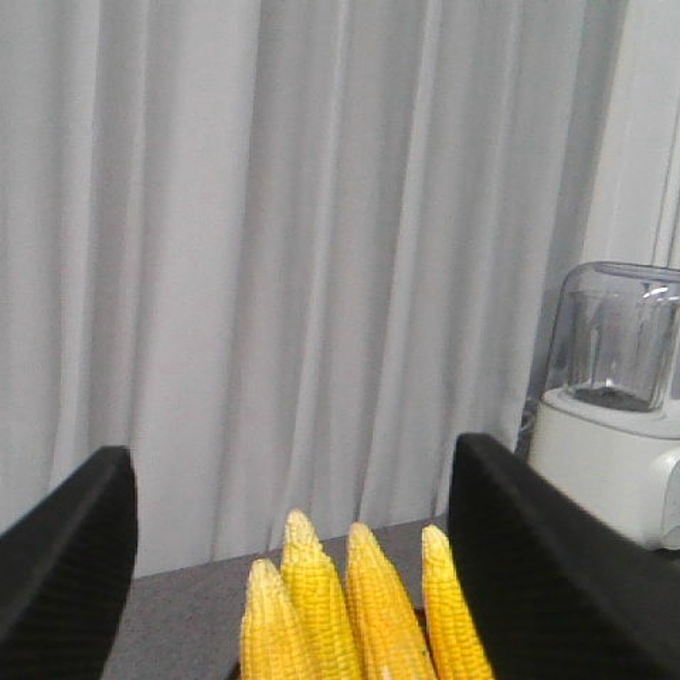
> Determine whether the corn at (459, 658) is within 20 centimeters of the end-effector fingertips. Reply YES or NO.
NO
